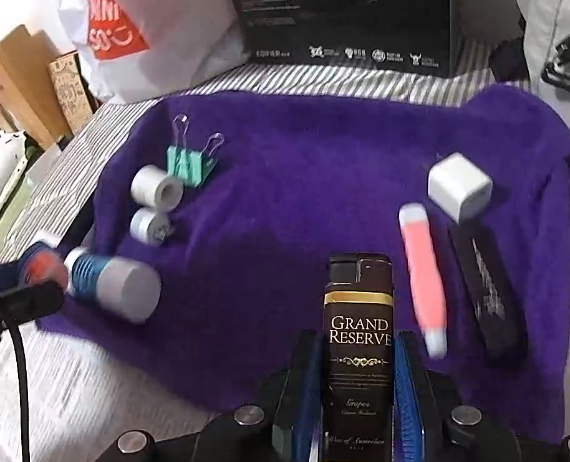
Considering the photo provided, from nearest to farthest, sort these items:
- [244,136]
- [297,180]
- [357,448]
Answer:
[357,448], [297,180], [244,136]

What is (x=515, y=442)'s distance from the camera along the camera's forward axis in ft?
0.187

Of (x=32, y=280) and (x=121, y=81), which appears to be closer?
(x=32, y=280)

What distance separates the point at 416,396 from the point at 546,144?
186mm

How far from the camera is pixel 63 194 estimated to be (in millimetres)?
378

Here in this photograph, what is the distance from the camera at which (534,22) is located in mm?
182

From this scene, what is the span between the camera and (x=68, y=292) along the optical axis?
9.72 inches

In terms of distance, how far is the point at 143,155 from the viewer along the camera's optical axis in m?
0.316

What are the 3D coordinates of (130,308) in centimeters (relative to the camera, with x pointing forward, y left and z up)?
(22.1, 9.7, -4.6)

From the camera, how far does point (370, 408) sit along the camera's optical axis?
10.2 cm

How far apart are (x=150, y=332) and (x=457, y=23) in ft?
1.140

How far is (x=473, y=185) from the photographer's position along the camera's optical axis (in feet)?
0.635

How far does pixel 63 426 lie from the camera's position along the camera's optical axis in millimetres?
216

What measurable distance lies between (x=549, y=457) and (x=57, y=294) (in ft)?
0.709

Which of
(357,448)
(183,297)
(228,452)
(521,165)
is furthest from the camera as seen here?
(183,297)

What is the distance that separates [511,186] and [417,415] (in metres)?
0.188

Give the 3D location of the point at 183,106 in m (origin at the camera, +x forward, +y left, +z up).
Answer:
(0.327, 0.095, 0.111)

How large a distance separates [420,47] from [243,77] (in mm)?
187

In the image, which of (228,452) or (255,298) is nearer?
(228,452)

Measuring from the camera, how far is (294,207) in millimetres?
255

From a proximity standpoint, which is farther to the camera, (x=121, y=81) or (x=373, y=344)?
(x=121, y=81)

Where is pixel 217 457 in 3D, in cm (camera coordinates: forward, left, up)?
(6.3, 1.5, -4.2)

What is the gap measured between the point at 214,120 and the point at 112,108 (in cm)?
23.1
